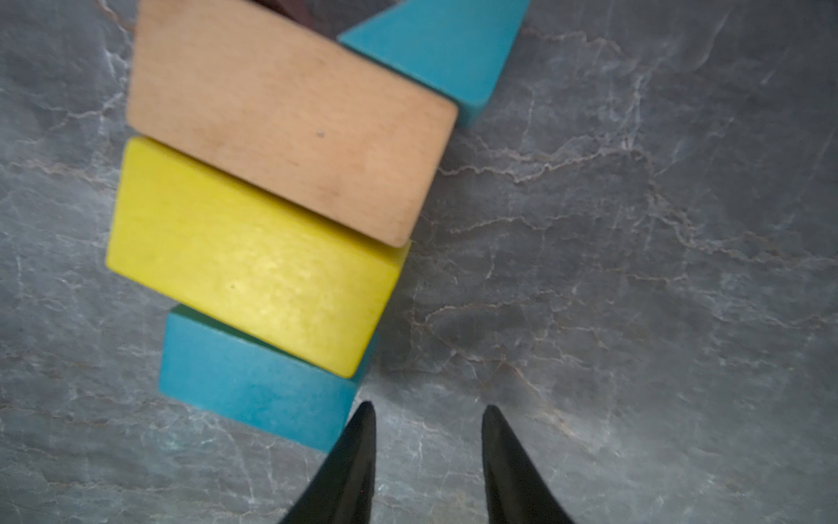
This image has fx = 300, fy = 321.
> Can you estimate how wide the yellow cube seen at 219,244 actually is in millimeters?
30
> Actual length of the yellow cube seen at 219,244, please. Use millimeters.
60
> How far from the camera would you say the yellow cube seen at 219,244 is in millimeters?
63
